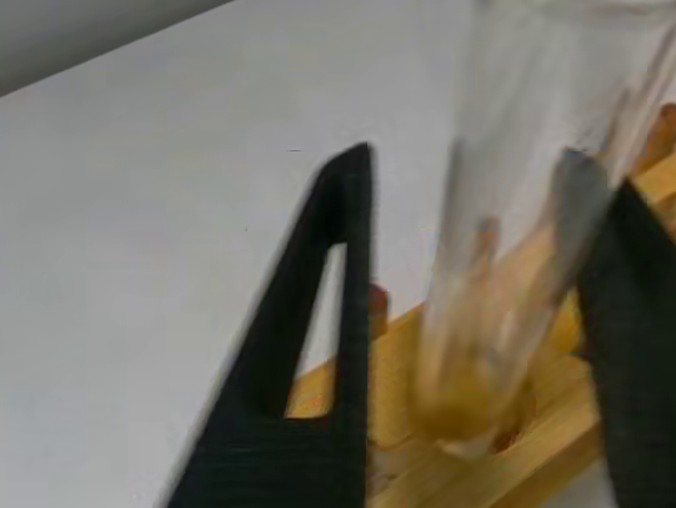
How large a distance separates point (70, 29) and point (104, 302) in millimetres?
116

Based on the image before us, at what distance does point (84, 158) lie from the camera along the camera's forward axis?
11.31 inches

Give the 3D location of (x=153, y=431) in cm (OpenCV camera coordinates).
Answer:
(-5.2, 5.0, 23.9)

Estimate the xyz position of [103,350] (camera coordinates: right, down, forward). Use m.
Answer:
(-0.070, 0.029, 0.252)

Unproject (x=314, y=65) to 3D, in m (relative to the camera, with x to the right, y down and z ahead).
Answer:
(-0.009, -0.072, 0.306)

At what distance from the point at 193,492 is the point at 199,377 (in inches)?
6.85

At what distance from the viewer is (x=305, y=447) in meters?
0.079

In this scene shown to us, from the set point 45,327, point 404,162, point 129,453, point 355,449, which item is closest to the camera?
point 355,449

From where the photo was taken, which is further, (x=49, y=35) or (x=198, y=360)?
(x=49, y=35)

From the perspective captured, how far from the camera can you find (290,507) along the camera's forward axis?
74 millimetres

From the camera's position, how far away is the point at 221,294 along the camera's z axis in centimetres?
25.9

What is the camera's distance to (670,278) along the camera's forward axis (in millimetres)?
92

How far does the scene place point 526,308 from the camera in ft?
0.355

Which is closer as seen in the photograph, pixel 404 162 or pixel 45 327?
pixel 45 327

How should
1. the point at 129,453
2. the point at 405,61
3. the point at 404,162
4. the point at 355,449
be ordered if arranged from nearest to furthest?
1. the point at 355,449
2. the point at 129,453
3. the point at 404,162
4. the point at 405,61

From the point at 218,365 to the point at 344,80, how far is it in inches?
4.67

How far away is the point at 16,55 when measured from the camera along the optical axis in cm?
30.7

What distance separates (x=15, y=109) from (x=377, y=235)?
0.464ft

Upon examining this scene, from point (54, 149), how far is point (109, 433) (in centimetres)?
10.7

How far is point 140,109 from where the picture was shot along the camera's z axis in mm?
298

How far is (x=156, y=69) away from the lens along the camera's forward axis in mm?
307

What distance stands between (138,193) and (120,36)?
0.082 metres

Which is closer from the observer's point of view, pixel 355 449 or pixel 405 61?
pixel 355 449
